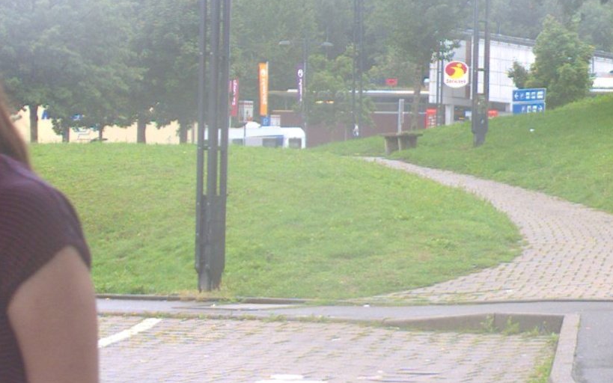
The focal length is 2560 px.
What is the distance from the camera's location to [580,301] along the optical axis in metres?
20.7

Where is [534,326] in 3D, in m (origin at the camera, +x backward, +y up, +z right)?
(-19.02, -1.00, 1.69)

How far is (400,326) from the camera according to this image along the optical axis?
19648 mm

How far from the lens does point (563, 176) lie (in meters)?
37.2

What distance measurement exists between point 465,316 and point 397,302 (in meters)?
2.49

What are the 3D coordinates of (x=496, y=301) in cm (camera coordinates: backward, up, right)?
(-2136, -92, 159)

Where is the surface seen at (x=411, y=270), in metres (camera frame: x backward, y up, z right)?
(-23.93, -0.73, 0.98)

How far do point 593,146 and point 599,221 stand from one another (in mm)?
11513

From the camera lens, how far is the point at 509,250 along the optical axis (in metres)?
25.0

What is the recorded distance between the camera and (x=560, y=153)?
4075 centimetres

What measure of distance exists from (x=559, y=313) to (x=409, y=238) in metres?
6.59

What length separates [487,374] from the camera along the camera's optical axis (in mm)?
16596

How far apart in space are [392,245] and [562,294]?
3.79 metres

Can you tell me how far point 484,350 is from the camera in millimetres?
18153

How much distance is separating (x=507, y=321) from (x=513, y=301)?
1999 millimetres

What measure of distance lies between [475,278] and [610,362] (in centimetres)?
814

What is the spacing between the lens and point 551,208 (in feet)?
104

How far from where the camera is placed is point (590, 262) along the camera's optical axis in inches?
954
